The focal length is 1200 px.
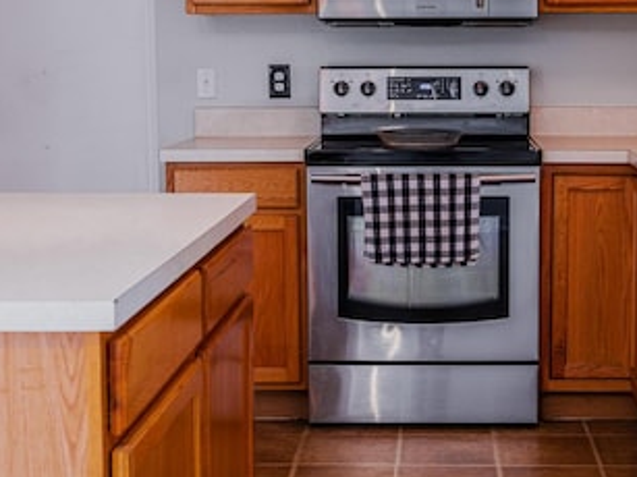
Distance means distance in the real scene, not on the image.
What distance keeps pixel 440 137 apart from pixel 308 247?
64cm

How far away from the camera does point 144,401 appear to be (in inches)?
69.4

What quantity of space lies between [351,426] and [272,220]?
0.72 metres

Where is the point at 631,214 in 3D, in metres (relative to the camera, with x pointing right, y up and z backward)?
(1.01, 0.08, -3.81)

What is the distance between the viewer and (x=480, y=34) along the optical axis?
4.41 meters

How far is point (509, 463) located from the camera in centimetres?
358

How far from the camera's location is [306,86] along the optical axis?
4.49 m

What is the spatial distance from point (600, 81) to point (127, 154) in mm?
1861

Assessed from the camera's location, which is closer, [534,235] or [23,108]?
[534,235]

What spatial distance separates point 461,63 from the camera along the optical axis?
4.43 meters

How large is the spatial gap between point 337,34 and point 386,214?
1.01 m

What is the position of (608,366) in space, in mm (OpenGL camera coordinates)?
(962, -424, -3922)

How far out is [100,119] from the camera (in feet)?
15.8

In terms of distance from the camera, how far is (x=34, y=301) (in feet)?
5.12

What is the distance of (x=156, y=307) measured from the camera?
181cm

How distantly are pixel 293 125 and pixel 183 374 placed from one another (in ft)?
8.50

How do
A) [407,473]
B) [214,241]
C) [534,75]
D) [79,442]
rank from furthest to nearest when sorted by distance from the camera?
[534,75]
[407,473]
[214,241]
[79,442]

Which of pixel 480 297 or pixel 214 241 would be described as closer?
pixel 214 241

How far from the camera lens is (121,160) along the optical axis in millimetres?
4802

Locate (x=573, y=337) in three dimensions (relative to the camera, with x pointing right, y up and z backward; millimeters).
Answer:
(844, -327, -3924)

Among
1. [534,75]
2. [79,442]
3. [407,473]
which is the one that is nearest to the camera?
[79,442]

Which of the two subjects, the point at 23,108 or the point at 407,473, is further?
the point at 23,108

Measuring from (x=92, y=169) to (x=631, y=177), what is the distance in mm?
2165
